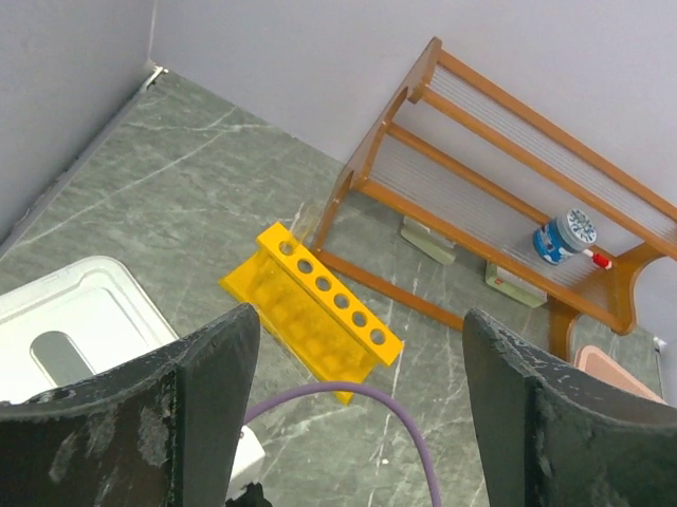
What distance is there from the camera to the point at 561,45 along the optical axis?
1.830ft

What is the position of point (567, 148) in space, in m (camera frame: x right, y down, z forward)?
(0.310, -0.142, 0.591)

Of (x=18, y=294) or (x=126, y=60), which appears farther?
(x=126, y=60)

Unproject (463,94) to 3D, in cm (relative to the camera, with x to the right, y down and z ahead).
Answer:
(15.6, -19.8, 55.6)

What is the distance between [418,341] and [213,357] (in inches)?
24.67

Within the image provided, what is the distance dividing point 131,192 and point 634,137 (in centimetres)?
70.9

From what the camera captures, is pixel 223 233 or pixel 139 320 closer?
pixel 139 320

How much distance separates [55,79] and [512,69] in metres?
0.551

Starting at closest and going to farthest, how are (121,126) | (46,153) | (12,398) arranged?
(12,398) < (46,153) < (121,126)

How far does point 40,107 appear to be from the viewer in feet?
1.713

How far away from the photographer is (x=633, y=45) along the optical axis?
0.531 meters

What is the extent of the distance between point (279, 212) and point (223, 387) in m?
0.610

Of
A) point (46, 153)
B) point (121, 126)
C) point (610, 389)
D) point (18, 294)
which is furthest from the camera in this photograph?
point (121, 126)

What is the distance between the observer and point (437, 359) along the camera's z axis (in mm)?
704

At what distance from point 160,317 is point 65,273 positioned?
0.374 ft

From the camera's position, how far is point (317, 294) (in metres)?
0.570

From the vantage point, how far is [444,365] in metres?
0.704

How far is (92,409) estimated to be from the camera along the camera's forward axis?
0.066m

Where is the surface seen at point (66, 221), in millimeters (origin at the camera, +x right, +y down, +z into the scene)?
(-332, -39, 587)

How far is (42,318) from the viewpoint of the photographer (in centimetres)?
51.8

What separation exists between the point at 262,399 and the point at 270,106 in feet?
1.540

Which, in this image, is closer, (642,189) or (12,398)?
(12,398)

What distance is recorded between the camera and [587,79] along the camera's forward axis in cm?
58.0
